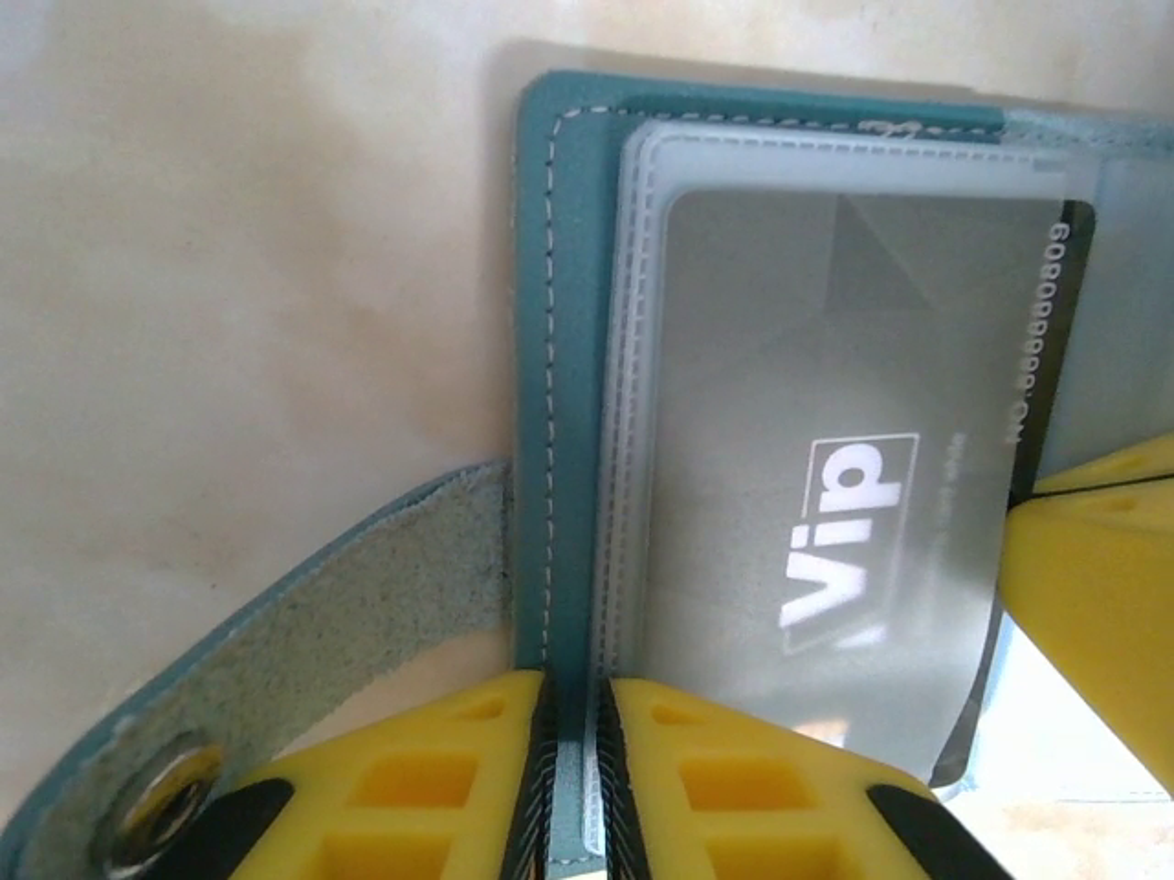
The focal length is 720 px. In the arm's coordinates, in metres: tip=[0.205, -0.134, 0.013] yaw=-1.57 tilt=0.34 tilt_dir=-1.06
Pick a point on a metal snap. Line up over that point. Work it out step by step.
Metal snap: pixel (156, 805)
Going straight down, the gripper lands at: (581, 709)
Error right in the image ≈ -0.040 m
Error up in the image ≈ 0.021 m, after correcting for the viewing angle (in raw pixels, the point is below the landing spot)
Image right, in the arm's axes = (cos(yaw), sin(yaw)) = (cos(-1.57), sin(-1.57)) = (0.001, -1.000)
Image up, in the arm's axes = (-sin(yaw), cos(yaw)) = (1.000, 0.001)
Move = error right × image right + error up × image up = -0.040 × (0.001, -1.000) + 0.021 × (1.000, 0.001) = (0.021, 0.040) m
Target = tip + move = (0.205, -0.134) + (0.021, 0.040) = (0.226, -0.094) m
Length of the move = √(0.021² + 0.040²) = 0.045 m
Lined up already (within 0.02 m)? 0.045 ≥ 0.02, so no
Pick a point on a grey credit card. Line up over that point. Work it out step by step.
Grey credit card: pixel (863, 347)
Going straight down, the gripper lands at: (581, 709)
Error right in the image ≈ 0.033 m
Error up in the image ≈ 0.046 m
Image right, in the arm's axes = (cos(yaw), sin(yaw)) = (cos(-1.57), sin(-1.57)) = (0.001, -1.000)
Image up, in the arm's axes = (-sin(yaw), cos(yaw)) = (1.000, 0.001)
Move = error right × image right + error up × image up = 0.033 × (0.001, -1.000) + 0.046 × (1.000, 0.001) = (0.046, -0.033) m
Target = tip + move = (0.205, -0.134) + (0.046, -0.033) = (0.251, -0.167) m
Length of the move = √(0.046² + (-0.033)²) = 0.057 m
Lined up already (within 0.02 m)? 0.057 ≥ 0.02, so no
